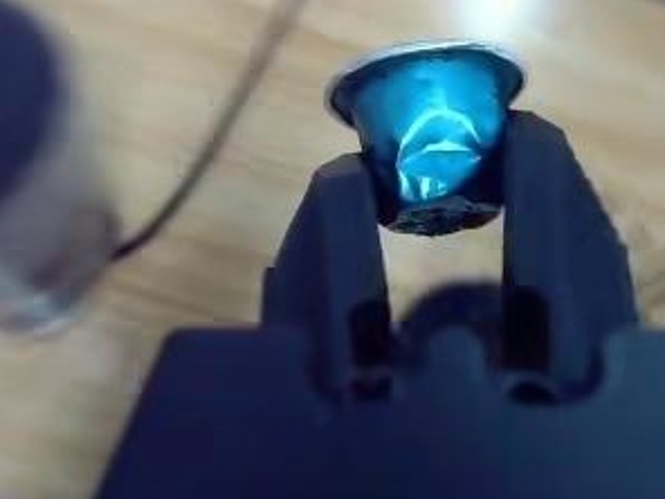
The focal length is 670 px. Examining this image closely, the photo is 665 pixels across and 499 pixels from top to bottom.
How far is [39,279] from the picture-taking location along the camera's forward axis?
0.325 m

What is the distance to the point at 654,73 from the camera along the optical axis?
19.69 inches

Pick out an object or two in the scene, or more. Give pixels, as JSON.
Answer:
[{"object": "blue capsule", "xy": [430, 109]}]

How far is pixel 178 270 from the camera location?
406mm

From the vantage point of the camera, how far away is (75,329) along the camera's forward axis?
390 mm

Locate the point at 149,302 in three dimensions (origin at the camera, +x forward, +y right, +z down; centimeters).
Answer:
(39.9, -10.0, 2.8)

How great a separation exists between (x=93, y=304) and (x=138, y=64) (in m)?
0.156

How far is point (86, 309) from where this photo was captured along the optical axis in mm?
392

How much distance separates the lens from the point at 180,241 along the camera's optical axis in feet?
1.352

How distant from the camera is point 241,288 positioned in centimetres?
40.8

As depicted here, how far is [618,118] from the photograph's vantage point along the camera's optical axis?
482mm

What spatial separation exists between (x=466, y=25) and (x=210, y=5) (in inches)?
7.34

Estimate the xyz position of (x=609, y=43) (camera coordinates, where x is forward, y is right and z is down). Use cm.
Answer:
(50.4, 22.4, -16.7)
